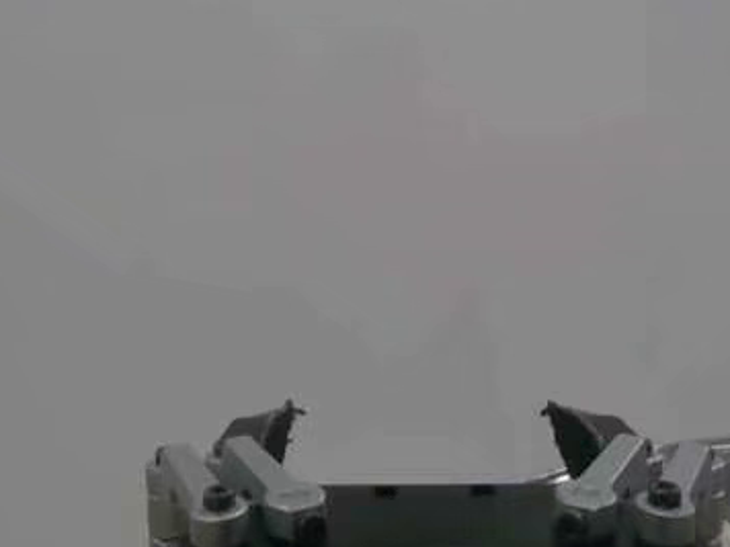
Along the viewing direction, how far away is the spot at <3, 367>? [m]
about 0.580 meters
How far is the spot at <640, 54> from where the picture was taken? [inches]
about 26.8 inches
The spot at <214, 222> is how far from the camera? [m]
about 0.611 meters
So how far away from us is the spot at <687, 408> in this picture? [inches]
about 26.4 inches
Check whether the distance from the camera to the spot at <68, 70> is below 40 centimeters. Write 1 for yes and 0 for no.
0
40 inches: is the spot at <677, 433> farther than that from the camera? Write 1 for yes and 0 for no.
0
